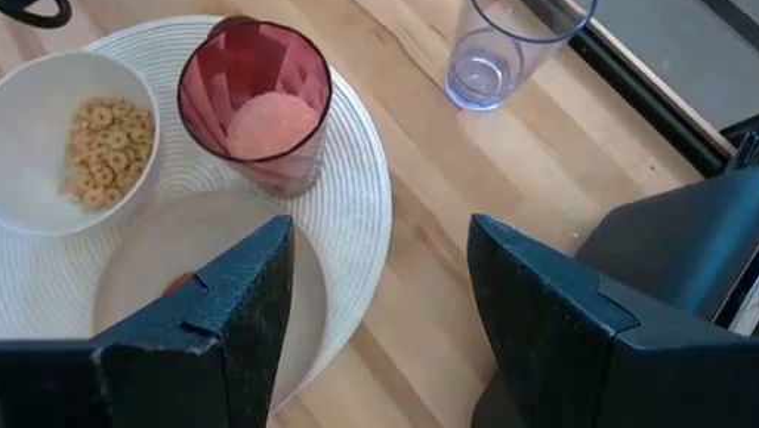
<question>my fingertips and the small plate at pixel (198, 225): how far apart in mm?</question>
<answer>332</answer>
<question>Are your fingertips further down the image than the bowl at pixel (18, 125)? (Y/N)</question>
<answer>Y.</answer>
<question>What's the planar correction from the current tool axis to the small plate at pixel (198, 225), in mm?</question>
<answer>left: 136, then down: 139</answer>
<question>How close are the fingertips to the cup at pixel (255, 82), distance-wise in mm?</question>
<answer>256</answer>
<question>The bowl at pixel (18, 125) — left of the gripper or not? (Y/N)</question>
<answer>Y.</answer>
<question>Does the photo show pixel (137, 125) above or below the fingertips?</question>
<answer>Above.</answer>
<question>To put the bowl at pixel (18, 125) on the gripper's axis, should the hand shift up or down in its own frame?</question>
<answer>down</answer>
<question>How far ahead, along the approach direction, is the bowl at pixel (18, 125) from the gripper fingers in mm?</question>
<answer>283</answer>
